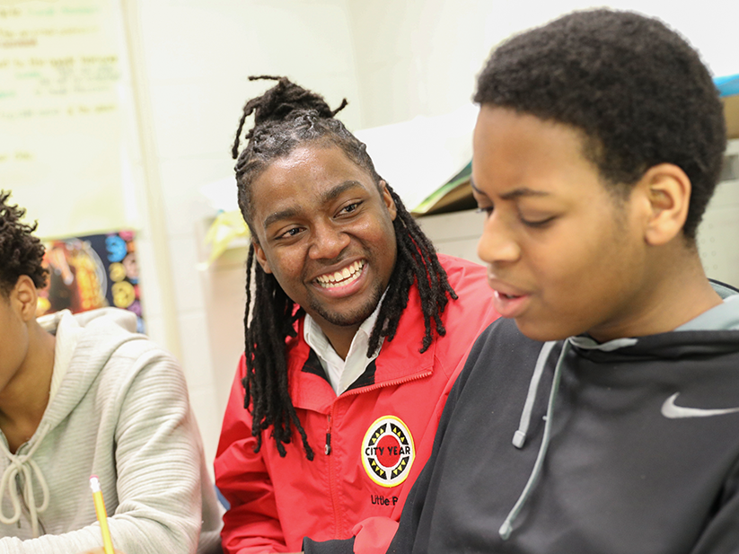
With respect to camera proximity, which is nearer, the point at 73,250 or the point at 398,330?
the point at 398,330

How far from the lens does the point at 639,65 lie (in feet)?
2.15

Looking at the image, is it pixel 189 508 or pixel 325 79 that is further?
pixel 325 79

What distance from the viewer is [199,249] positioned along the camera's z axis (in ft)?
8.53

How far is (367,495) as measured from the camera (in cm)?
116

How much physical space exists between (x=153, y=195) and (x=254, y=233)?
1.46 meters

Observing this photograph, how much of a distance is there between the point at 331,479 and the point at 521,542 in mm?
508

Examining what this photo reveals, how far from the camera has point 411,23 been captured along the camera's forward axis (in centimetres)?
257

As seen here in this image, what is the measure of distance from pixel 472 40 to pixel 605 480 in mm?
1795

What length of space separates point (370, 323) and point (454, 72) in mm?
1348

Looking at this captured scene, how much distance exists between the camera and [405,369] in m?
1.17

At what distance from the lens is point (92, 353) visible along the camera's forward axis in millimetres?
1392

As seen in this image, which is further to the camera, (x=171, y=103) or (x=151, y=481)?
(x=171, y=103)

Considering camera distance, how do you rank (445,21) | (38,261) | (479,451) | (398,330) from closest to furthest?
(479,451), (398,330), (38,261), (445,21)

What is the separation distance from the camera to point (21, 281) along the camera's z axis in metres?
1.37

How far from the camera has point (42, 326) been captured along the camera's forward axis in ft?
4.92

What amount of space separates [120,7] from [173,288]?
37.9 inches

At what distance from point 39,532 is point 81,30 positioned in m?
1.83

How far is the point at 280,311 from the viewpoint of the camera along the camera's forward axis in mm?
1372

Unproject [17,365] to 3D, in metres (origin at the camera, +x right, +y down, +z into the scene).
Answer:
(-0.61, 0.15, 1.34)

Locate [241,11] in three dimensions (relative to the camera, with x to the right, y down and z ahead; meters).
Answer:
(-0.44, -0.92, 2.73)

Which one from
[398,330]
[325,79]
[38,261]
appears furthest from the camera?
[325,79]

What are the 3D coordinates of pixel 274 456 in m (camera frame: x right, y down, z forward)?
(-0.15, 0.29, 1.27)
